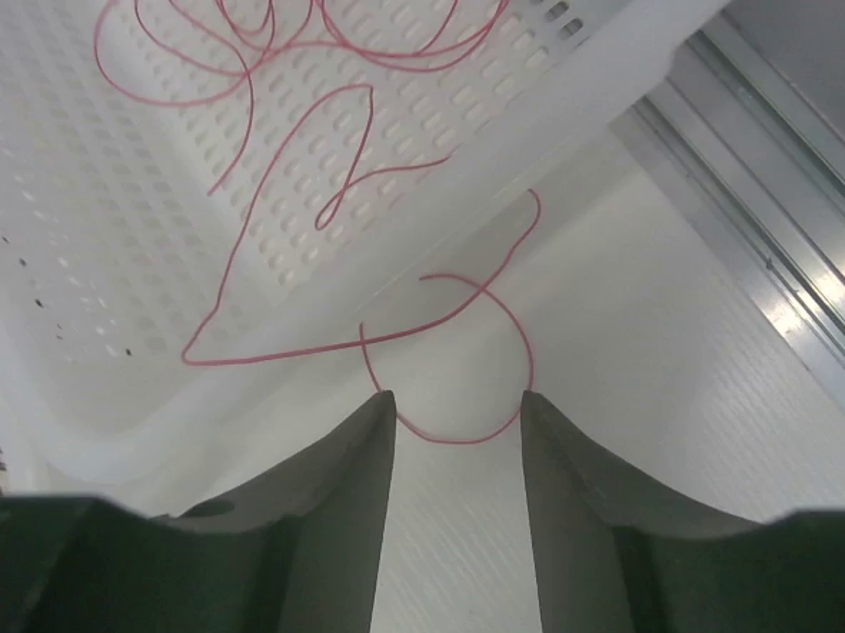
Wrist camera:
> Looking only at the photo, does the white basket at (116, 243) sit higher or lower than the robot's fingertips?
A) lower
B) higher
B
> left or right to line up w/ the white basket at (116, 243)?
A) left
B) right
A
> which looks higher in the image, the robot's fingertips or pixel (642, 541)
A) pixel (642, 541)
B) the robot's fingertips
B
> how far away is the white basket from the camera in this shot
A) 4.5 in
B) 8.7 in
B
